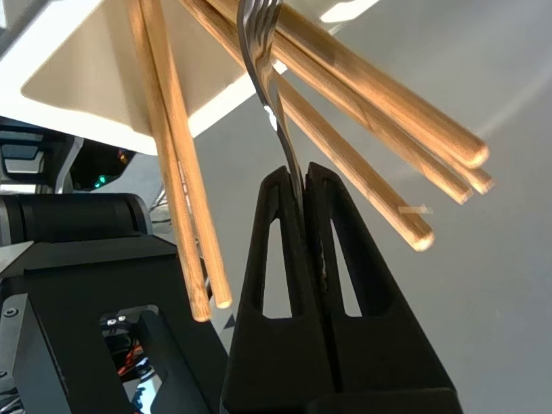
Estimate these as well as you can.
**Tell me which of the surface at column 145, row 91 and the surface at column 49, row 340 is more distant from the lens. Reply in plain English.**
The surface at column 49, row 340 is the farther one.

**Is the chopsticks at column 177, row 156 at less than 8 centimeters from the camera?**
No

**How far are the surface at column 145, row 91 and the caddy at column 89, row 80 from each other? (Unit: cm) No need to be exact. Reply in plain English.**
I get 2 centimeters.

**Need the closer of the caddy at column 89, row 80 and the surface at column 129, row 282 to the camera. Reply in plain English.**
Pretty sure it's the caddy at column 89, row 80.

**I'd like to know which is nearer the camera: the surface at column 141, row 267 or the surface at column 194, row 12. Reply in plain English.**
The closer one is the surface at column 194, row 12.

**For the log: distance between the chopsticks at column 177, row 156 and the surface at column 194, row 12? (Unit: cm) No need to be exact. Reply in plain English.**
That's roughly 5 centimeters.

